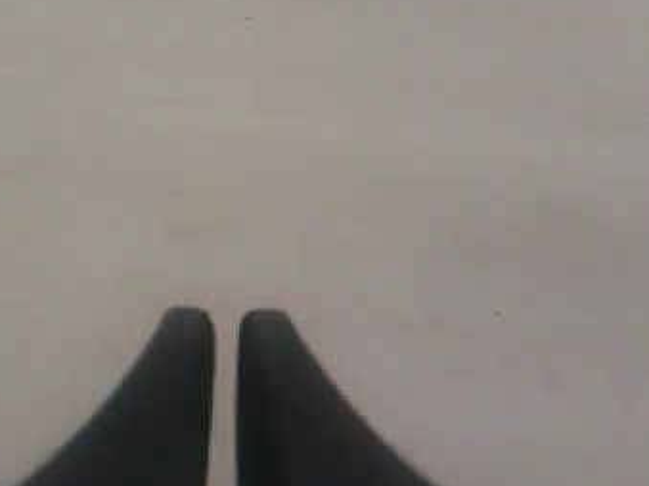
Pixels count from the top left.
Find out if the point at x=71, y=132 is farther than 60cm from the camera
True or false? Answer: False.
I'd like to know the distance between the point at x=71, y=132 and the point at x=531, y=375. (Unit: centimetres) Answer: About 23.1cm.
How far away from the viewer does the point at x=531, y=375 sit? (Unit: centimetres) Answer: About 36.6cm.
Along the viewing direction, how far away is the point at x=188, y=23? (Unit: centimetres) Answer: About 53.2cm.
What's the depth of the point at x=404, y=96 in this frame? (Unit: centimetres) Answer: About 50.6cm.
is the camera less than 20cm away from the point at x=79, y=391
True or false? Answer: False.
